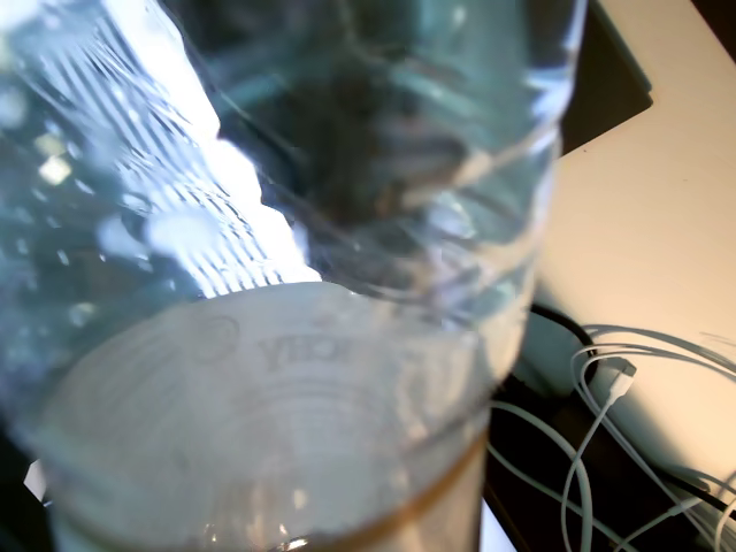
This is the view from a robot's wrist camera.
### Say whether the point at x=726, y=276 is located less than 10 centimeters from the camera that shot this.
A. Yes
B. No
B.

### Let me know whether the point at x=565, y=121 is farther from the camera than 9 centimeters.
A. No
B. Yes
B.

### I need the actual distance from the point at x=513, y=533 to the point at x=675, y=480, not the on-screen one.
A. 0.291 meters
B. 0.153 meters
B.

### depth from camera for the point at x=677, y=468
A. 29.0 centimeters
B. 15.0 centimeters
A.

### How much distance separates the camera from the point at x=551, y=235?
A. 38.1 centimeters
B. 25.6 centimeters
B.

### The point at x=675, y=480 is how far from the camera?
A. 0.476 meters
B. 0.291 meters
B.

